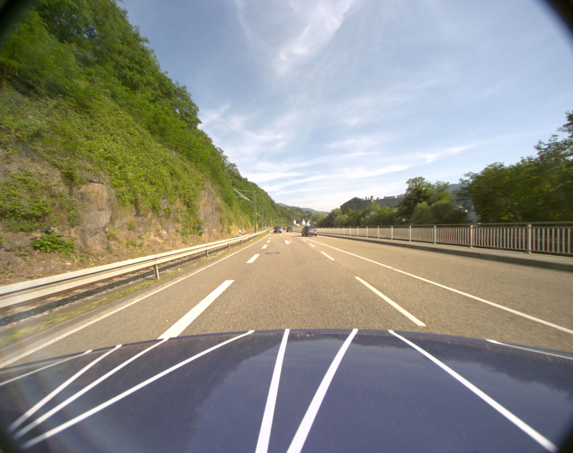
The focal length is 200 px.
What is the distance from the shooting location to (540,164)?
3166 cm

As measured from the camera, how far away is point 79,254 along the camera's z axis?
9944 millimetres

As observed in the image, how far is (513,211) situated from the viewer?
102ft

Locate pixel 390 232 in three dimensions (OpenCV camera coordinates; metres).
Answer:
(8.70, 0.28, 17.06)

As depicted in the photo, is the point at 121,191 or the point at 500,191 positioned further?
the point at 500,191

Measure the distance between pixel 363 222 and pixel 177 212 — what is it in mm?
59954

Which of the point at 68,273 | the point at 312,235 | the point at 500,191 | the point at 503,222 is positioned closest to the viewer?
the point at 68,273

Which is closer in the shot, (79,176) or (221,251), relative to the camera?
(79,176)

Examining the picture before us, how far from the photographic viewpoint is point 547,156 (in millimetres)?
31874

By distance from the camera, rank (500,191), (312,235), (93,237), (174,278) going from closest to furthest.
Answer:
(174,278)
(93,237)
(312,235)
(500,191)

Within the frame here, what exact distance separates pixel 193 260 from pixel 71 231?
5.77 meters

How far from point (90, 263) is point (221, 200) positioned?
32.2 metres

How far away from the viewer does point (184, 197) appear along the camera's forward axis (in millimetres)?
22304

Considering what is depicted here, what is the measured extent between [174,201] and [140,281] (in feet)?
47.5

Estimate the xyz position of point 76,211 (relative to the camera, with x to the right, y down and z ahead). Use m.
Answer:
(-10.82, -0.89, 10.31)

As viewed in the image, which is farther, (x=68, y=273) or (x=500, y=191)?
(x=500, y=191)

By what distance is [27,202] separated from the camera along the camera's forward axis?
24.9 feet

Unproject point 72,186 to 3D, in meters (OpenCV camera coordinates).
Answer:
(-10.75, -2.09, 10.05)

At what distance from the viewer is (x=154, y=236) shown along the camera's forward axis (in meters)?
16.4

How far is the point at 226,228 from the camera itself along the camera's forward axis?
4122 cm

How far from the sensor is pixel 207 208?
29904 mm

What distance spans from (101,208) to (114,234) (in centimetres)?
193

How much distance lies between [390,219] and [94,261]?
60.4 m
